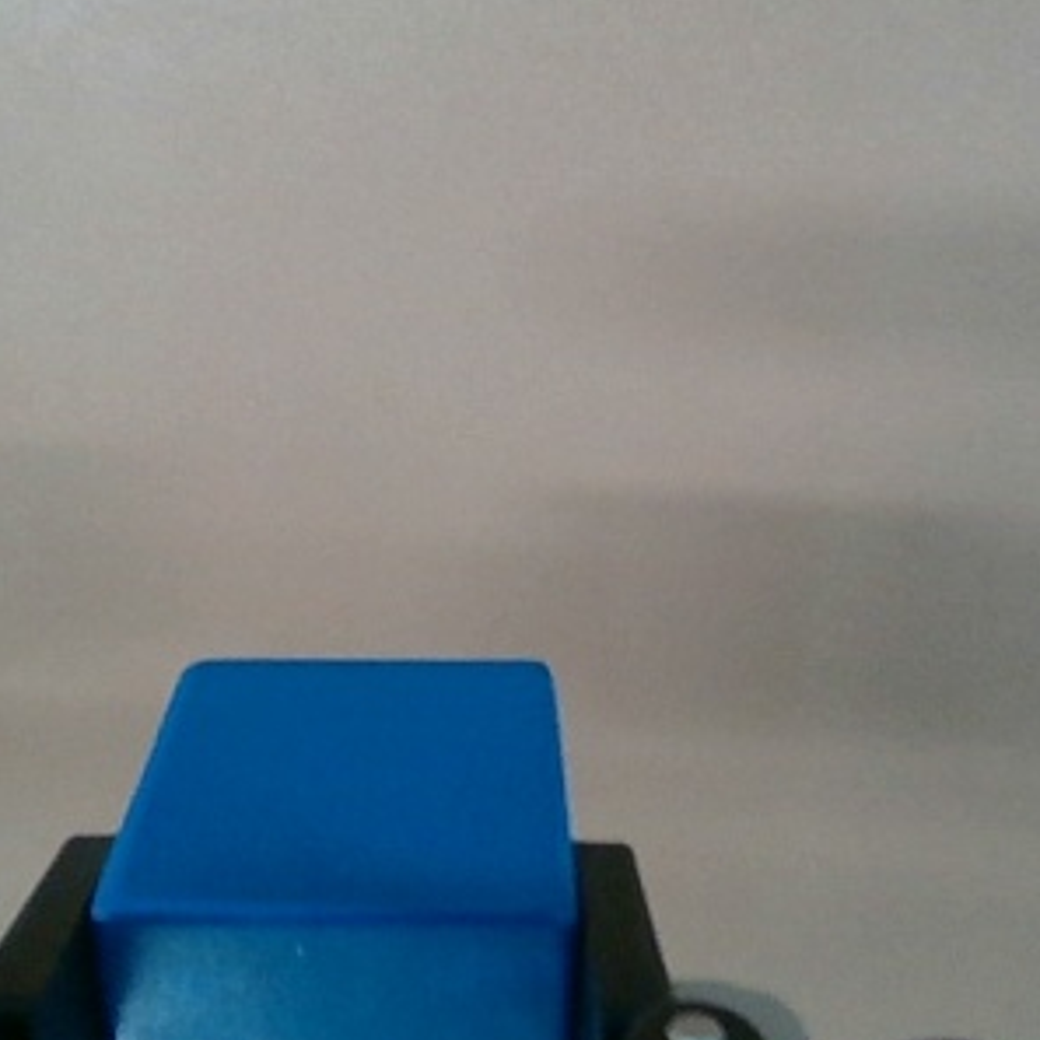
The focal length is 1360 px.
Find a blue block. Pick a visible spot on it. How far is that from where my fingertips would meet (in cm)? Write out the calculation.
Where the fingertips would meet: pixel (357, 919), depth ≈ 16.4 cm
Blue block: pixel (334, 926), depth ≈ 13.2 cm
Forward = object depth − fingertip depth = 13.2 − 16.4 = -3.2 cm
Right of the fingertips ≈ 0.0 cm
Down from the fingertips ≈ -1.1 cm
Straight-line distance = √(forward² + right² + down²) = √((-3.2)² + 0.0² + (-1.1)²) = 3.4 cm
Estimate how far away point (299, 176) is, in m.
0.34
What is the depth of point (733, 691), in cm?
36.8
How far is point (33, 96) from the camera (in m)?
0.34
